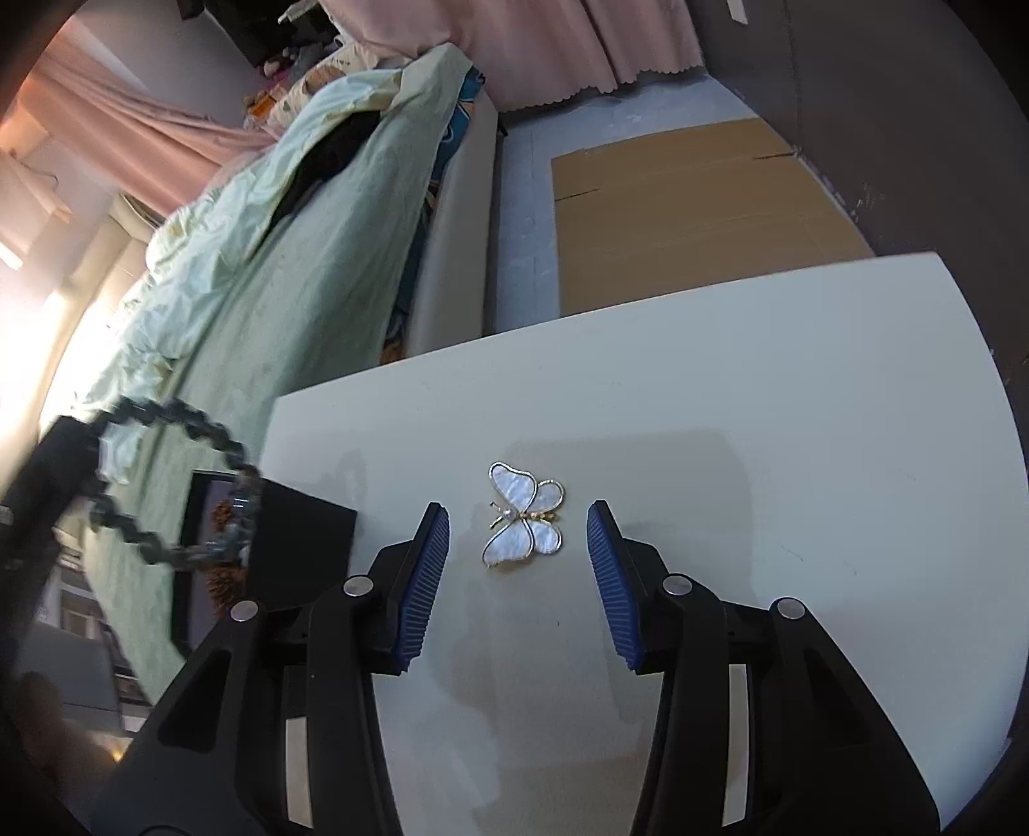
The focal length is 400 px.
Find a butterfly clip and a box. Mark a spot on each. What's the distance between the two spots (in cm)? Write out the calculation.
Butterfly clip: at (530, 506), depth ≈ 15.2 cm
Box: at (691, 207), depth ≈ 74.2 cm
Gap across the image ≈ 63.6 cm
Depth gap = 74.2 − 15.2 = 59.0 cm
Straight-line distance = √(gap across the image² + depth gap²) = √(63.6² + 59.0²) = 86.8 cm
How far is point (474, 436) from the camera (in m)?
0.181
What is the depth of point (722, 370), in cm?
14.1
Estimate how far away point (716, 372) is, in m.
0.142
